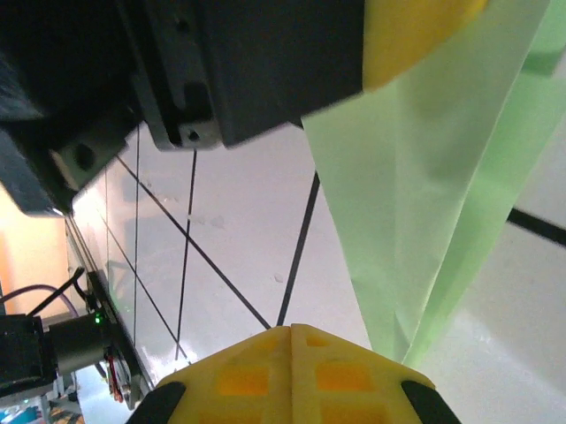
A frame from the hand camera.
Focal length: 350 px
Q1. Identify whichever of the spot at pixel (431, 351) and the spot at pixel (224, 174) lies farther from the camera. Return JSON.
A1. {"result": "spot at pixel (224, 174)"}

Q2. How far away does the spot at pixel (63, 230) sit from the point where this was shot (mm)? Return JSON.
A2. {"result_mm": 670}

Q3. Quick one: depth of the spot at pixel (73, 226) (mm)? Return JSON.
A3. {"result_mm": 592}

Q4. Depth estimate for the spot at pixel (72, 352), please. (Unit: mm) Return JSON.
A4. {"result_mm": 399}

Q5. What's the camera depth reading for the spot at pixel (229, 170) (mm)? Return JSON.
A5. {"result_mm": 183}

Q6. The spot at pixel (516, 111) — depth (mm)? Return JSON.
A6. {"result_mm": 82}

Q7. Report the point-to-point distance between the spot at pixel (516, 111) and the spot at pixel (229, 170). (Unit: mm) Return JSON.
A7. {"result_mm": 131}

